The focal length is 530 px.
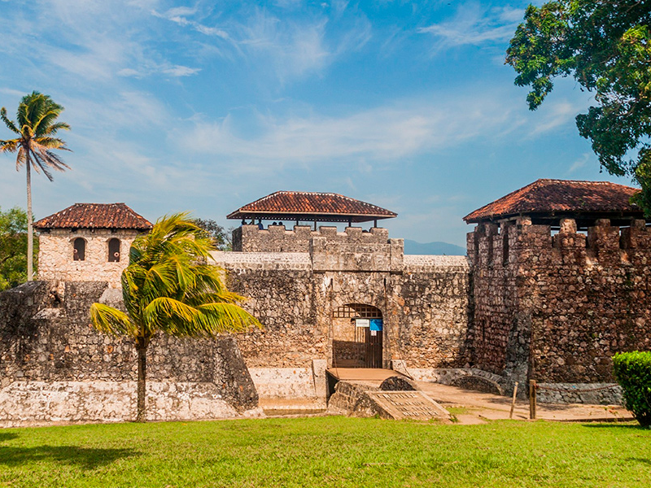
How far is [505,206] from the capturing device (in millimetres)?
17503

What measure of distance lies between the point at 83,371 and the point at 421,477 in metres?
10.7

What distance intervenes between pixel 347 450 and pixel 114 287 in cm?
1058

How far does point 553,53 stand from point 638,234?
19.4 ft

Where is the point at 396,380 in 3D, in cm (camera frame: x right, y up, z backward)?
(196, -385, -1540)

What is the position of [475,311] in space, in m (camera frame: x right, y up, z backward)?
(4.96, -2.28, -18.61)

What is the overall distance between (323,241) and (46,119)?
1835cm

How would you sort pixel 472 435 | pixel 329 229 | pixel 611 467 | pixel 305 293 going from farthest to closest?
1. pixel 329 229
2. pixel 305 293
3. pixel 472 435
4. pixel 611 467

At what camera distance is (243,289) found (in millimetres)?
17258

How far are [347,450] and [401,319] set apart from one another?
33.0 ft

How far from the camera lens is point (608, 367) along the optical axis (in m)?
16.2

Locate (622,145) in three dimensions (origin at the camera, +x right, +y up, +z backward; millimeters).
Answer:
(7840, 2611, -15224)

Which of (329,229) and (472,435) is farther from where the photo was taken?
(329,229)

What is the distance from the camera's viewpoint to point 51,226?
1898 cm

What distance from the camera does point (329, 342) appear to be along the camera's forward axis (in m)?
17.8

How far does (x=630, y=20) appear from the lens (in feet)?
51.2

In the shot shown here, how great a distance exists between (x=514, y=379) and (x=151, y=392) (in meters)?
10.4

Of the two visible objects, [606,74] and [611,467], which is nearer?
[611,467]

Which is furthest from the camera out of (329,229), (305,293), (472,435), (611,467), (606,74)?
(329,229)

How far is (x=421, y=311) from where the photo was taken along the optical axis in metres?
18.4

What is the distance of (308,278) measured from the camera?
57.9 feet

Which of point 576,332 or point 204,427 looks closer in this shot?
point 204,427

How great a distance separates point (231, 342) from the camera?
1494cm
